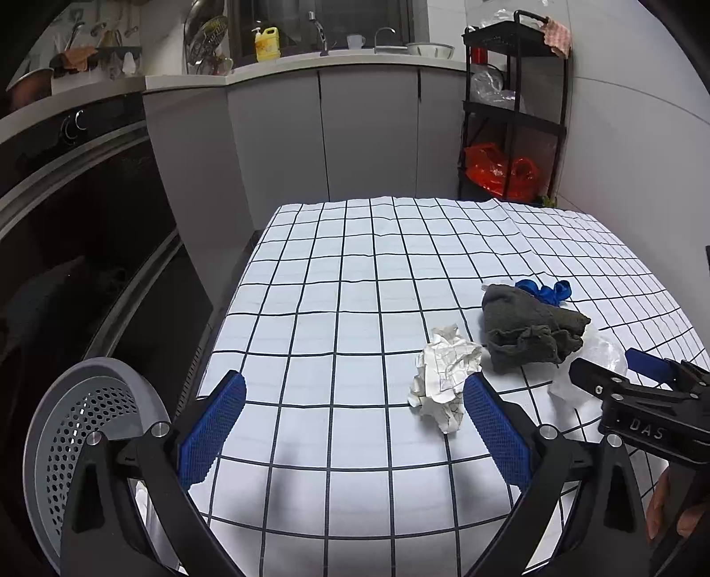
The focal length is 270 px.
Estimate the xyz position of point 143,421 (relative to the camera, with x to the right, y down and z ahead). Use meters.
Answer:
(-0.156, 0.092, 0.138)

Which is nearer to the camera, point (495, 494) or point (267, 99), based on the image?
point (495, 494)

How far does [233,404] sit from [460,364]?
0.117m

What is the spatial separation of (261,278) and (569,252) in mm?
440

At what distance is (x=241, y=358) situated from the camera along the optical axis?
0.215 metres

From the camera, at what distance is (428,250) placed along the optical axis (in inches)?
12.78

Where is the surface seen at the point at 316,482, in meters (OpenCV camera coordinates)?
(-0.025, 0.116, 0.141)

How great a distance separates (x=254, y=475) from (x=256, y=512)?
2.7 centimetres

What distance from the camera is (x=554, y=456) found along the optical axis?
0.051 m

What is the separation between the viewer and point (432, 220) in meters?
0.382

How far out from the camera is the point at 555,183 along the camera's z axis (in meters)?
0.620

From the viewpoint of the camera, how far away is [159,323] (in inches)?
19.37

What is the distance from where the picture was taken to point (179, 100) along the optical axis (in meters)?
0.467

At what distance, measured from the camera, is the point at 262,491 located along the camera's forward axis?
134 mm

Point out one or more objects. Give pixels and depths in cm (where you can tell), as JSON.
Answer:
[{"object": "clear plastic bag", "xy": [572, 388]}, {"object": "grey perforated bin", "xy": [84, 426]}, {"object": "dark grey cloth", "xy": [530, 329], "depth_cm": 15.6}, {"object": "crumpled white paper", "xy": [445, 377], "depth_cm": 13.6}, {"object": "black shelf rack", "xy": [515, 111], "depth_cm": 49.1}, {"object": "blue strap", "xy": [545, 290], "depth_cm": 22.0}]

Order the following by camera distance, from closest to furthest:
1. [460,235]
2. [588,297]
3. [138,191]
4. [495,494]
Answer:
[495,494] → [588,297] → [460,235] → [138,191]

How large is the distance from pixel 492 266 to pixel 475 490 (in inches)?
9.66

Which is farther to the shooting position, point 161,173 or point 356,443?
point 161,173
